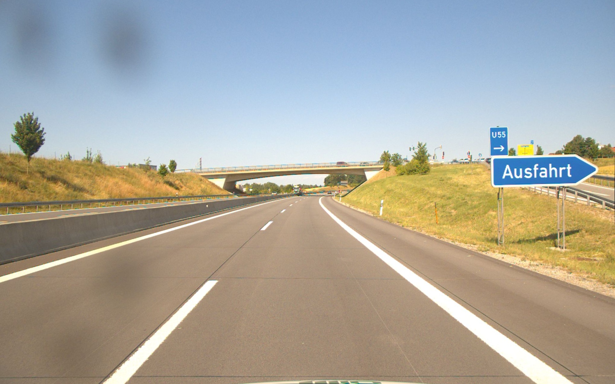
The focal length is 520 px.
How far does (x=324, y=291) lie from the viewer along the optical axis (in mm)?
7879

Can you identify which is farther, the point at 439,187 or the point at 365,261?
the point at 439,187

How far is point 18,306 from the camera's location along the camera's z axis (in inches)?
267

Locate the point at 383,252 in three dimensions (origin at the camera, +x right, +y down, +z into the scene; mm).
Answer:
(1827, 1572, 13372)

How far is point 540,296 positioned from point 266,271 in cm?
475

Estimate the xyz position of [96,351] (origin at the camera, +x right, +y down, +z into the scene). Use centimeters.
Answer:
(-205, 147, 491)

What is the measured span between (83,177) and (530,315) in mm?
67321

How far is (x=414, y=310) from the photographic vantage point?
6683 millimetres

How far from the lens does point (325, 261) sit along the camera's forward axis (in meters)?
11.3

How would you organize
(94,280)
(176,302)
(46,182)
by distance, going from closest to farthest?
(176,302) → (94,280) → (46,182)

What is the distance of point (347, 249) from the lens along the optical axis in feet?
45.0

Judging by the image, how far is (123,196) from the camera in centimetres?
6833

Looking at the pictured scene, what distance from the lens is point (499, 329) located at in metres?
5.83

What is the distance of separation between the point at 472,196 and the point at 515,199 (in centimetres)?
796

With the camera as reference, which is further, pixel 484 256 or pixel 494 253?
pixel 494 253

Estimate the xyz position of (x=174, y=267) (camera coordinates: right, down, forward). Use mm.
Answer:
(-2743, 1495, 10286)

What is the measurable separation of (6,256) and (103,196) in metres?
54.9

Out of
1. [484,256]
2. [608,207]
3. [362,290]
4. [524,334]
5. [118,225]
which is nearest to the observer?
[524,334]

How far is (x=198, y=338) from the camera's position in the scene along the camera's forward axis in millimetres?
5462

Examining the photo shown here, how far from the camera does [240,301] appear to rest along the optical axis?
7.16 m

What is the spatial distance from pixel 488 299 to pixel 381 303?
169cm

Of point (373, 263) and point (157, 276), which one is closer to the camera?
point (157, 276)

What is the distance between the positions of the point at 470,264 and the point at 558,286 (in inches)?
102
